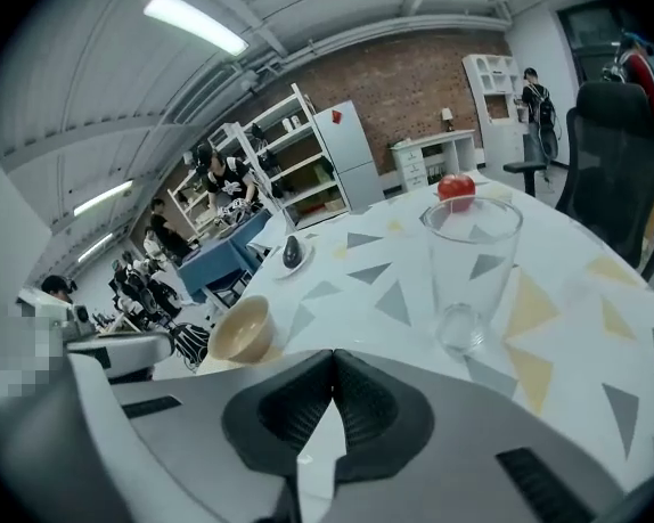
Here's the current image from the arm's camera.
closer one (the surface at (466,154), the surface at (343,276)):
surface at (343,276)
the surface at (204,222) distance to camera (feet):
9.6
the surface at (383,212) range from camera (feet):
1.5
the surface at (268,136) observed depth (feet):
8.1
the surface at (316,197)/the surface at (413,284) farther from lens:
surface at (316,197)
distance the surface at (316,197) to the surface at (413,284) (feet):
9.6
spatial distance the surface at (343,276) to the surface at (204,222) (feet):
11.9
